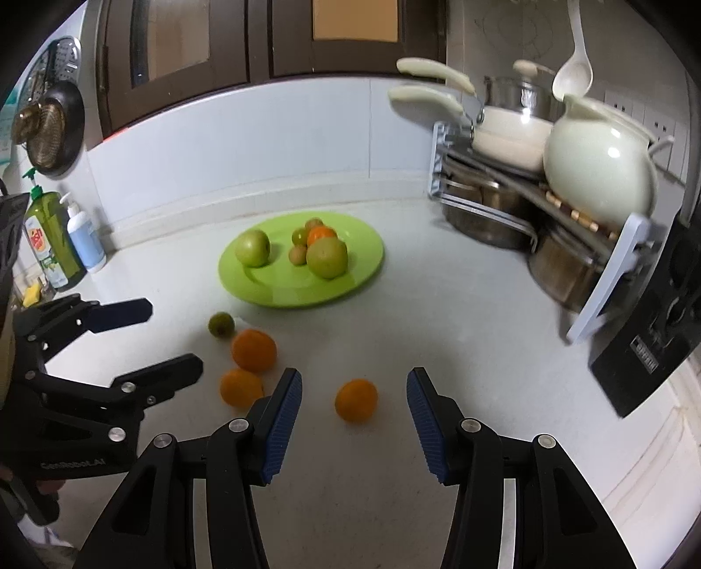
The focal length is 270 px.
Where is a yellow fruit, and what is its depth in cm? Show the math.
Pixel: (356, 400)
Endpoints: (334, 400), (377, 400)
Apparent span = 377 − 334 = 43 px
Actual span ≈ 3.2 cm
Distance from the camera = focal length × actual span / apparent span = 270 × 3.2 / 43 = 20.1 cm
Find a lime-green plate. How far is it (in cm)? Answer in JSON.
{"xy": [283, 285], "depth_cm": 31.7}
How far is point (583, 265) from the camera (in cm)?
24.2
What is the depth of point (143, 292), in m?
0.321
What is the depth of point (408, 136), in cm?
44.7
